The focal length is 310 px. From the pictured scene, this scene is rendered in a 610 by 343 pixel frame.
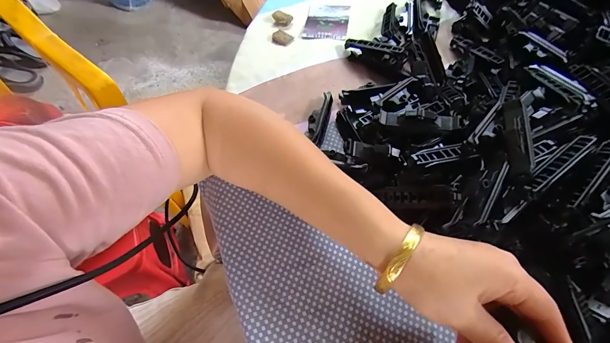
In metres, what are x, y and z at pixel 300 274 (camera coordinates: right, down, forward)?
(-0.004, 0.088, 0.270)

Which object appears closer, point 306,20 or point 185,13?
point 306,20

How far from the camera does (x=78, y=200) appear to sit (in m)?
0.190

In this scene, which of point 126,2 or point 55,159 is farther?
point 126,2

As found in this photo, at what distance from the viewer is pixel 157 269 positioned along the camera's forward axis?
0.832m

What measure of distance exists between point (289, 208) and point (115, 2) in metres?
2.427

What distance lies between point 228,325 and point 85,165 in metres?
0.192

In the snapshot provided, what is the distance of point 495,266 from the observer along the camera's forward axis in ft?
0.619

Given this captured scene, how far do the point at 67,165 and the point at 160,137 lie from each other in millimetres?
63

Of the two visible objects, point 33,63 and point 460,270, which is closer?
point 460,270

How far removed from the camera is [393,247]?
199 mm

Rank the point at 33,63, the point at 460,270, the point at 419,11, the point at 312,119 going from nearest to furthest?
the point at 460,270 → the point at 312,119 → the point at 419,11 → the point at 33,63

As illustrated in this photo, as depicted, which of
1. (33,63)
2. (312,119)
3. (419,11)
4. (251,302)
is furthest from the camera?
(33,63)

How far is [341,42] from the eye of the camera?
425 millimetres

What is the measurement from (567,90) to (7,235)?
0.440 m

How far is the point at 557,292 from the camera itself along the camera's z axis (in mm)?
245

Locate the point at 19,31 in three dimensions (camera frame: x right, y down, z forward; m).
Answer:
(-0.678, -0.332, 0.746)

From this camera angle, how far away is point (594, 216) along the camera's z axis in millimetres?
244

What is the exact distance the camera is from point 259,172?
266 millimetres

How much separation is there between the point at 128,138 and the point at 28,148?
54 mm

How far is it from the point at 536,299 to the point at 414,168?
0.442ft

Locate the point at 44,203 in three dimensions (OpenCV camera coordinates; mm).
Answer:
(-147, 18, 177)

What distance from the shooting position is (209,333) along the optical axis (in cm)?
30.3
